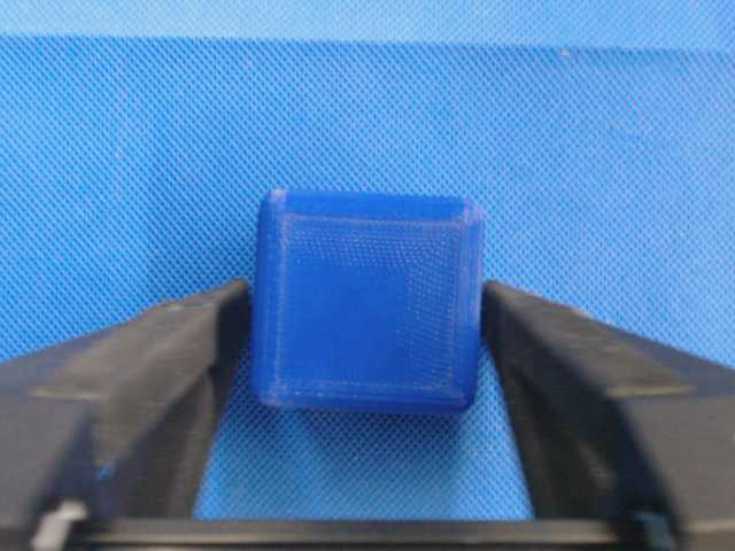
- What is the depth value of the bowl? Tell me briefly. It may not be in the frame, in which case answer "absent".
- absent
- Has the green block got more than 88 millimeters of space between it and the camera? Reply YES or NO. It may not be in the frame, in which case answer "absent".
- absent
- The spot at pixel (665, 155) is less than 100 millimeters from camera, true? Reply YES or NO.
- NO.
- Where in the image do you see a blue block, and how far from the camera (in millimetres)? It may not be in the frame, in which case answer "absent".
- (369, 308), 137 millimeters
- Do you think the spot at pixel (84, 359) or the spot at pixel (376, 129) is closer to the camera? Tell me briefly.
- Should be the spot at pixel (84, 359).
